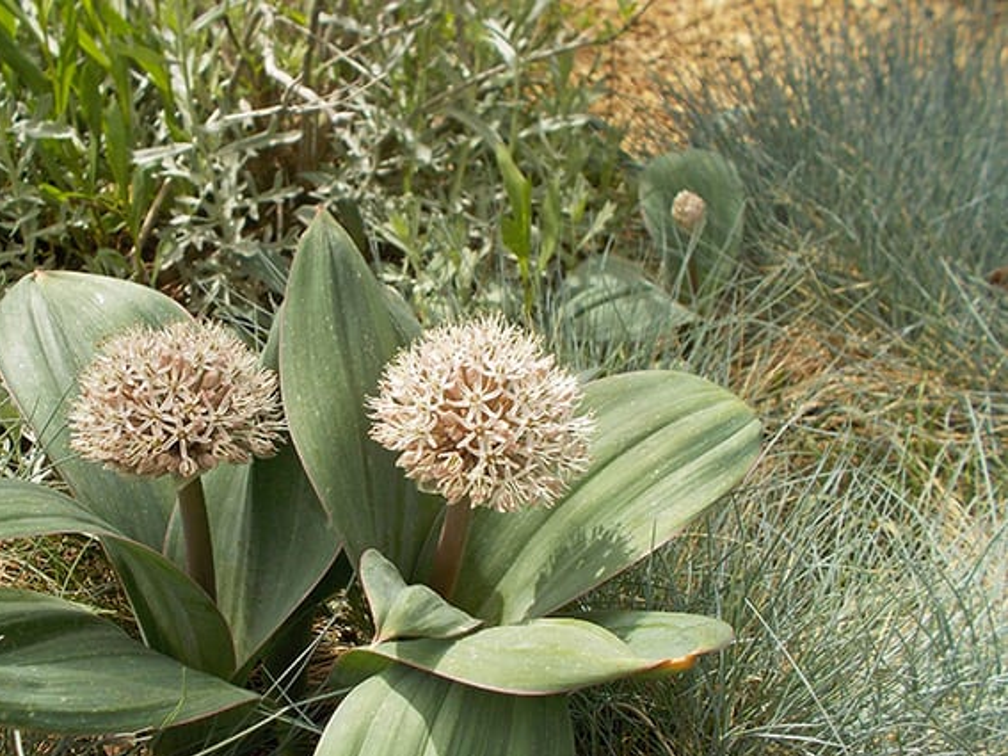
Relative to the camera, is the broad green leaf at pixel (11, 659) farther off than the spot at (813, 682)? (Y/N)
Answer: N.
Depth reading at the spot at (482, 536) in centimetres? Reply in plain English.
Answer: The estimated depth of the spot at (482, 536) from the camera is 79.3 centimetres.
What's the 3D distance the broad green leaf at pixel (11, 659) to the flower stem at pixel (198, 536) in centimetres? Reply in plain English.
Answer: The 3D distance between the broad green leaf at pixel (11, 659) and the flower stem at pixel (198, 536) comes to 9.6 centimetres.
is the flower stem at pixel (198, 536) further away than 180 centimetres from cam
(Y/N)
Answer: N.
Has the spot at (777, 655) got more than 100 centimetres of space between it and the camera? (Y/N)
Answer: N.
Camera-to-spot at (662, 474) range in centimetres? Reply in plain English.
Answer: The spot at (662, 474) has a depth from the camera of 77.2 centimetres.
